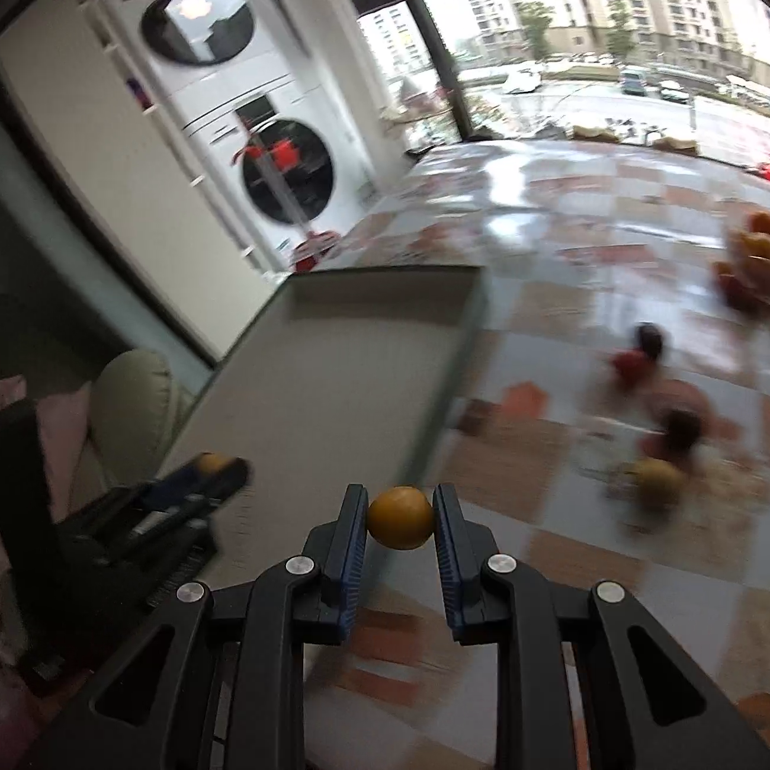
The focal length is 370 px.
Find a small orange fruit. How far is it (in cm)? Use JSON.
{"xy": [400, 517], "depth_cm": 10.5}
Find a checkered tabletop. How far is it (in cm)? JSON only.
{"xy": [555, 368], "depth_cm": 22.2}
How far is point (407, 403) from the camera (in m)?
0.245
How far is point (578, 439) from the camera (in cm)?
19.1
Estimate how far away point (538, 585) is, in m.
0.068
